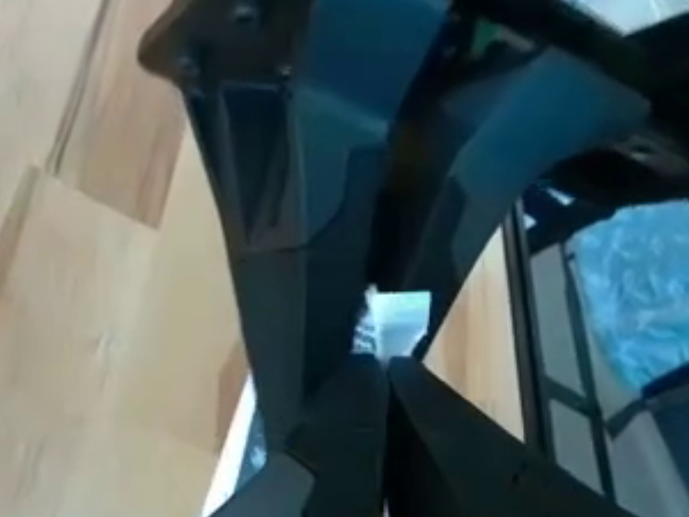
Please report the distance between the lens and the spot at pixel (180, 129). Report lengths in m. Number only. 0.270
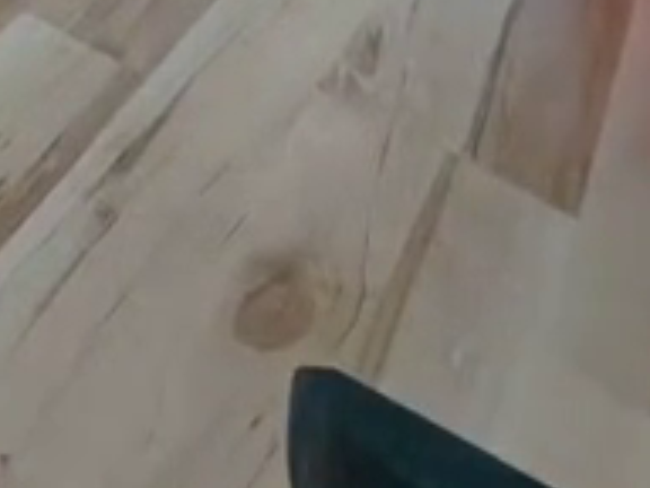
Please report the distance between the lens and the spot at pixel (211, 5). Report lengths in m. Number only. 0.371
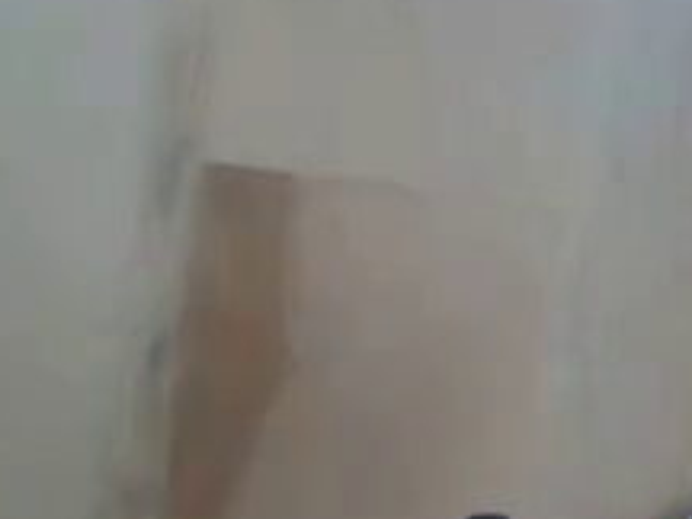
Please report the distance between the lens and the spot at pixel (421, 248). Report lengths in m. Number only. 0.129
